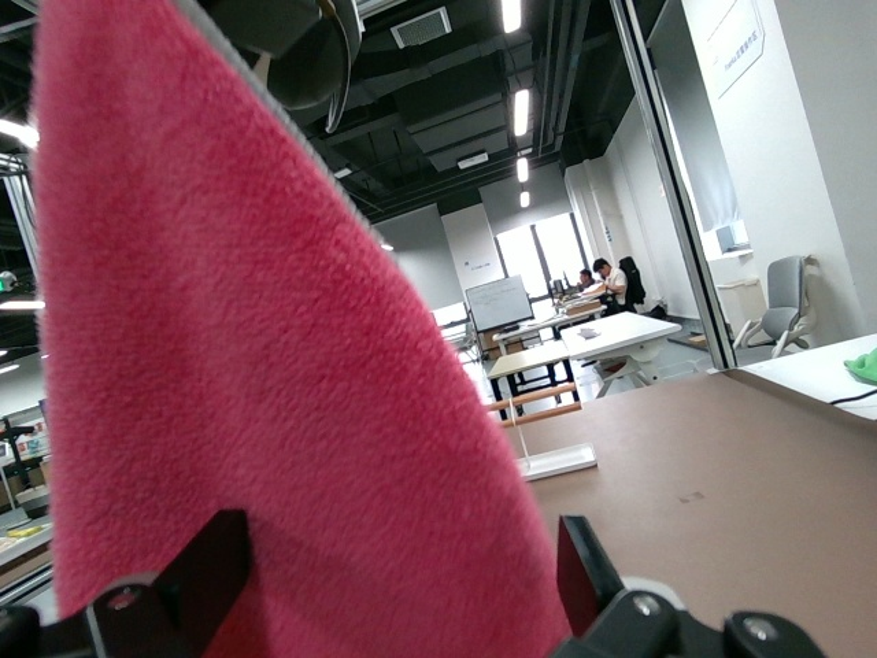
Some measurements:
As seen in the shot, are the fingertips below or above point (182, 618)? above
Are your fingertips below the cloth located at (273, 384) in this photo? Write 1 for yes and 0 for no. 1
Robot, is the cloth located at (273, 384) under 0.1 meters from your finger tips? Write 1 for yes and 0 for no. 1
